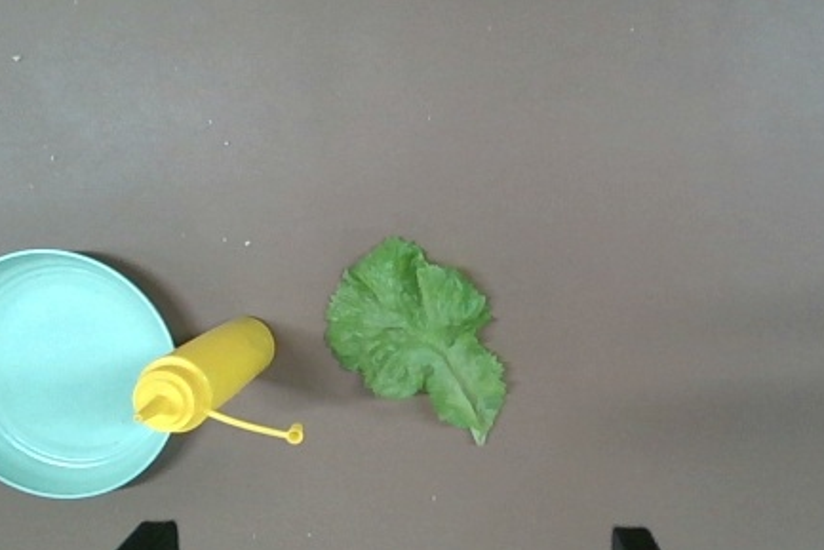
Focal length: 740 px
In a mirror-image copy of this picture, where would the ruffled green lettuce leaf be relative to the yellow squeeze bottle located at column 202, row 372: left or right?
left

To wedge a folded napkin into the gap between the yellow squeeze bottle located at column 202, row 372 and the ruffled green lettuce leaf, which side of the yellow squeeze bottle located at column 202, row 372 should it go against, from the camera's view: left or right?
right

